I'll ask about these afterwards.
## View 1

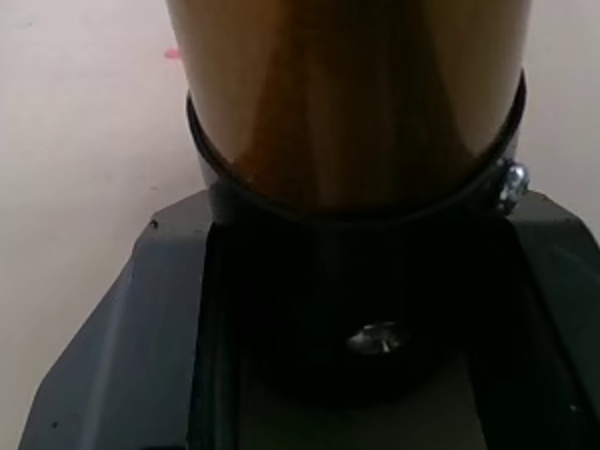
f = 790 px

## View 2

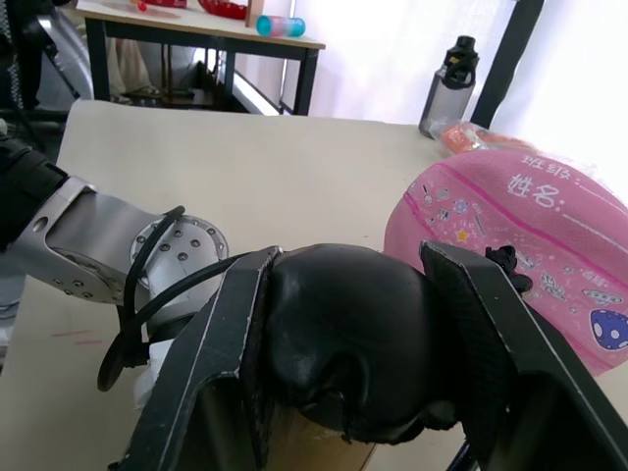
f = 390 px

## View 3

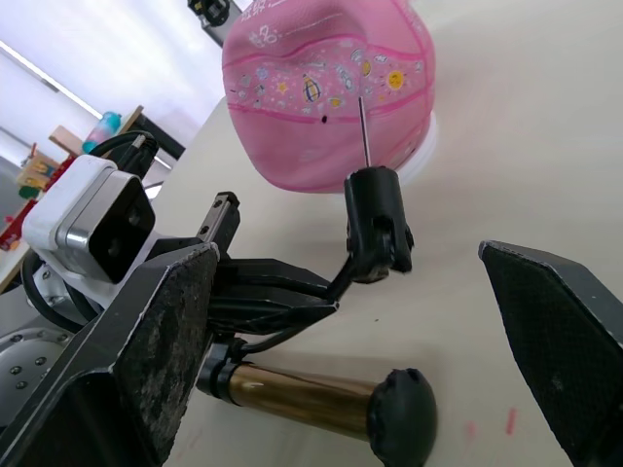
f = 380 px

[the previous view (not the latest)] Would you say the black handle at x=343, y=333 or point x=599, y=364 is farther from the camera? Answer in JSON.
{"estimate": "point x=599, y=364"}
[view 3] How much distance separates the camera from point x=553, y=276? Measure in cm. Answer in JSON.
{"estimate_cm": 7.2}
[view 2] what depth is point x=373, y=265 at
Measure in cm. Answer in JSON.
{"estimate_cm": 7.8}
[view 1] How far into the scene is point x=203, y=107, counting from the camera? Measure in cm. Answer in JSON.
{"estimate_cm": 6.7}
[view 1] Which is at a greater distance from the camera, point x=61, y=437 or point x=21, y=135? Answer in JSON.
{"estimate": "point x=21, y=135"}
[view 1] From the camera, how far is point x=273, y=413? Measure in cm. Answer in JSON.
{"estimate_cm": 8.6}
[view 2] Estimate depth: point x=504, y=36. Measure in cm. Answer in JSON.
{"estimate_cm": 87.1}
